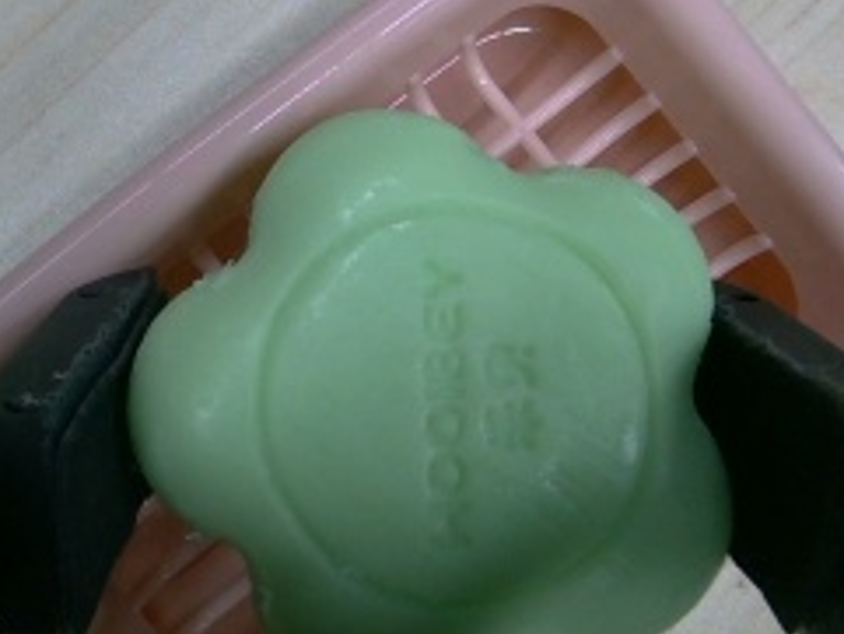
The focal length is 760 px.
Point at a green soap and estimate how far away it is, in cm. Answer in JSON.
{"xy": [418, 425], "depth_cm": 7.3}
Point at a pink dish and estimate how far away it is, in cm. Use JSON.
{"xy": [558, 36], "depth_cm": 11.9}
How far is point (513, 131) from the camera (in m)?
0.122
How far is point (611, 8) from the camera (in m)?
0.112
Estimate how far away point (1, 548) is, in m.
0.067
